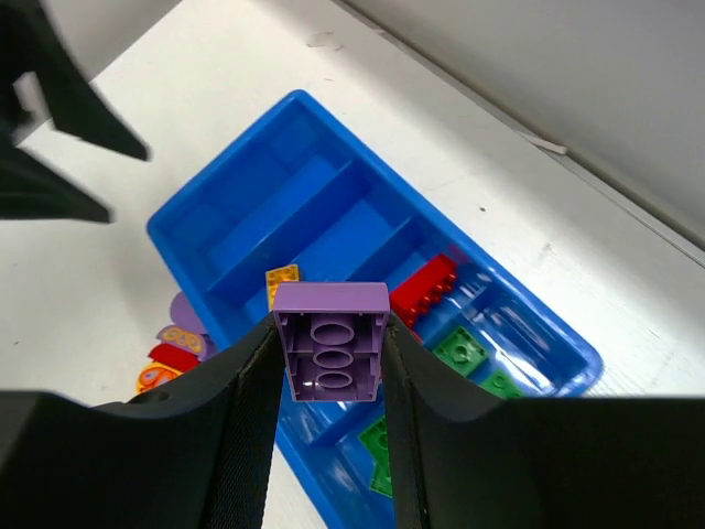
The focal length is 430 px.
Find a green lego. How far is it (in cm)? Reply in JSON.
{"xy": [461, 352], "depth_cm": 34.5}
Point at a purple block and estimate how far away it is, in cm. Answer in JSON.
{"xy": [332, 324], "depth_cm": 13.1}
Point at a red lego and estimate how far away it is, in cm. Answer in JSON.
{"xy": [412, 298], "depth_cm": 33.6}
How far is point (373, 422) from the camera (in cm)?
32.8
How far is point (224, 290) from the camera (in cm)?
40.1
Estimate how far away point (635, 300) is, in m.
0.34
